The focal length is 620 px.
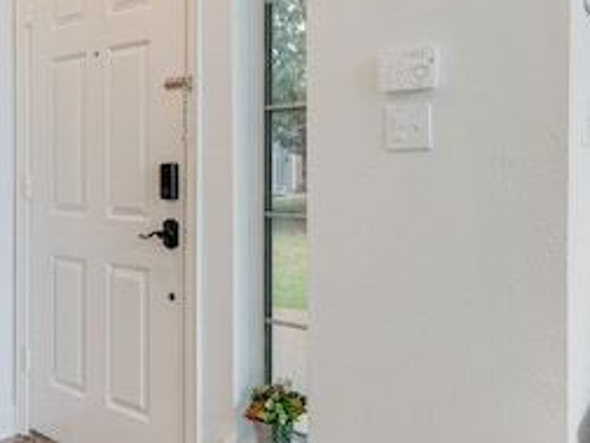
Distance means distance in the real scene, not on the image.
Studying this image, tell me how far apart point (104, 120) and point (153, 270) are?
63cm

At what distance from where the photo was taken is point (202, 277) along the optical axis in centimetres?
211

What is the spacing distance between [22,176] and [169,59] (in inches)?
39.6

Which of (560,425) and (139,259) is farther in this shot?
(139,259)

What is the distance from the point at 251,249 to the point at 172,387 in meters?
0.61

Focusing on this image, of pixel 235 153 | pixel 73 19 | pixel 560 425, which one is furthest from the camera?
pixel 73 19

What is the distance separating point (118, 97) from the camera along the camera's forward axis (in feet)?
7.61

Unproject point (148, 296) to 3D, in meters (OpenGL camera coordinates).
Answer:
(-0.56, -0.28, -2.30)

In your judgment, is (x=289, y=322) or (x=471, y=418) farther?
(x=289, y=322)

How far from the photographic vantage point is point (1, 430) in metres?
2.69

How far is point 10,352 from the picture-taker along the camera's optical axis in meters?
2.72

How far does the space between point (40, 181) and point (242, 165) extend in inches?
43.3

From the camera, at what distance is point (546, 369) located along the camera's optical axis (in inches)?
61.3

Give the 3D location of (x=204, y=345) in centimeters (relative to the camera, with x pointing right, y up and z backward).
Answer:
(-32, -42, -212)

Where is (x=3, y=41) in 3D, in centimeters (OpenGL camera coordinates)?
(-132, 82, -260)

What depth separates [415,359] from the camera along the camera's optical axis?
173 centimetres

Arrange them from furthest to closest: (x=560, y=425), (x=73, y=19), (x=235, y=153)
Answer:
(x=73, y=19) → (x=235, y=153) → (x=560, y=425)

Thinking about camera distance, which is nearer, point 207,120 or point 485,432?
point 485,432

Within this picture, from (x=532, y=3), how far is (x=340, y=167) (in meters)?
0.64

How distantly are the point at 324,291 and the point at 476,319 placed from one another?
440 millimetres

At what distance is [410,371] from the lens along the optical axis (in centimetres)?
174

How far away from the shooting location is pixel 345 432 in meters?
1.87

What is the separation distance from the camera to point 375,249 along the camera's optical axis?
5.79ft
